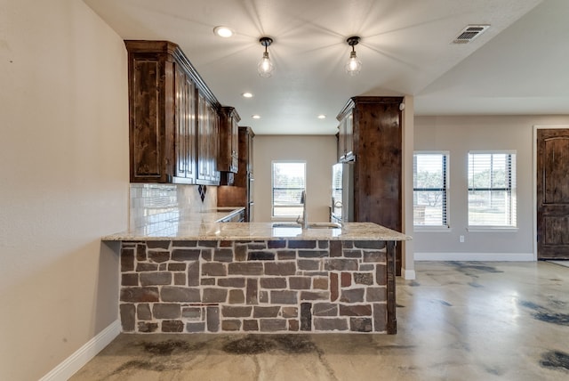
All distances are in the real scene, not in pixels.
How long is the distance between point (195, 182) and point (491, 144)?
5.14 m

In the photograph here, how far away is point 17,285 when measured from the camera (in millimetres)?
1512

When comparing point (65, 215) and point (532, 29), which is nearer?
point (65, 215)

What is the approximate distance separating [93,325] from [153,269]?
0.55 m

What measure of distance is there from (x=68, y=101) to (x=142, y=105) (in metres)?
0.70

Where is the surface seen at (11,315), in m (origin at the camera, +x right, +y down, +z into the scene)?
(-1.42, 0.65, 1.48)

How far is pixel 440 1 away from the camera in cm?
195

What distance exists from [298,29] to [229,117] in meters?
2.63

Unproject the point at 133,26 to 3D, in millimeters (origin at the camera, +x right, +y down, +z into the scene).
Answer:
(-1192, -1298, 2264)

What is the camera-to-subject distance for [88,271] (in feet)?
6.82

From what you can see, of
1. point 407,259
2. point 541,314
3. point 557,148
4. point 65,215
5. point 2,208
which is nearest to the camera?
point 2,208

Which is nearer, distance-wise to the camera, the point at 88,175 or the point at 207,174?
the point at 88,175

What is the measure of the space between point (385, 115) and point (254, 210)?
3.86m

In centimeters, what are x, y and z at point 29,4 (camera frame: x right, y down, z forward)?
(-141, -103, 159)

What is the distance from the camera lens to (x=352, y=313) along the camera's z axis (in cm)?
247

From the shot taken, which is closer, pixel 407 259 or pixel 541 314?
pixel 541 314

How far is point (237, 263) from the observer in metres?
2.47

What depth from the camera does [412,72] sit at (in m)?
3.15

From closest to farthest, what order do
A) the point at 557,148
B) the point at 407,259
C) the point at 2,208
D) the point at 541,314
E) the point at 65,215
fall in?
the point at 2,208 → the point at 65,215 → the point at 541,314 → the point at 407,259 → the point at 557,148

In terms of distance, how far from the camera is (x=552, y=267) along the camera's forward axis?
15.5 ft

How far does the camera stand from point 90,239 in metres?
2.08

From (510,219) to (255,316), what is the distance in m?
5.16

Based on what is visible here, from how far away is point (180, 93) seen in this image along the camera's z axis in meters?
2.79
